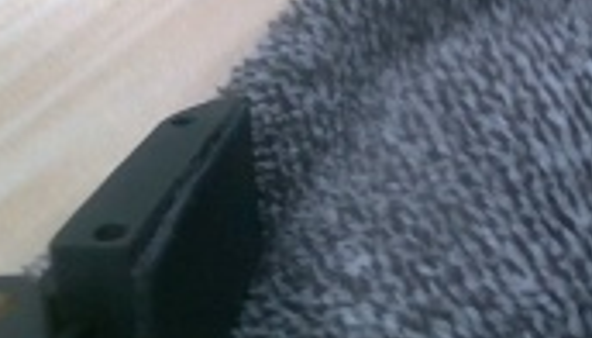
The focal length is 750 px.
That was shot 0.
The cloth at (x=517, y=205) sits eight centimetres from the camera.
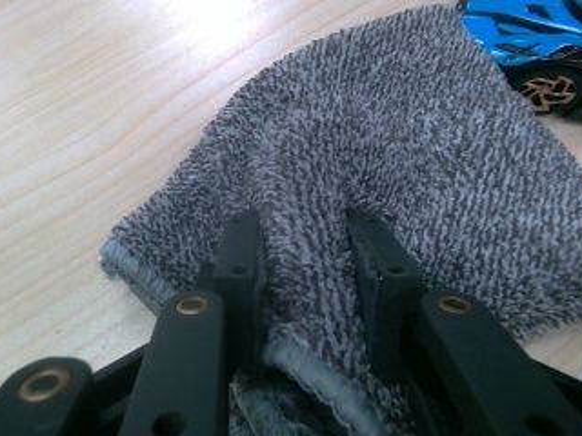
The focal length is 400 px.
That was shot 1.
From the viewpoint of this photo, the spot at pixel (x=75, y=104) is sixteen centimetres away.
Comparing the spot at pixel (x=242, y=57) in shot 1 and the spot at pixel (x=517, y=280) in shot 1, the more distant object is the spot at pixel (x=242, y=57) in shot 1.
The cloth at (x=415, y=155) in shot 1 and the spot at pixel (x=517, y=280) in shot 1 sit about four centimetres from each other.
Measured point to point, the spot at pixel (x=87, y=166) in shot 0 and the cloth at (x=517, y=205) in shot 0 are eight centimetres apart.
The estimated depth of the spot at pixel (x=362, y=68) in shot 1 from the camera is eleven centimetres.
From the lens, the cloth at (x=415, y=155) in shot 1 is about ten centimetres away.
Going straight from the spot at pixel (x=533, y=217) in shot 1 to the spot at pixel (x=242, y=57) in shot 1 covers twelve centimetres.
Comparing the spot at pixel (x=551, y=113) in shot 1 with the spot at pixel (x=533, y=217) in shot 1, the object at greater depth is the spot at pixel (x=551, y=113) in shot 1.
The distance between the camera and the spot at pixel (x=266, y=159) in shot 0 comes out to ten centimetres.
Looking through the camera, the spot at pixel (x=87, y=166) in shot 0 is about thirteen centimetres away.
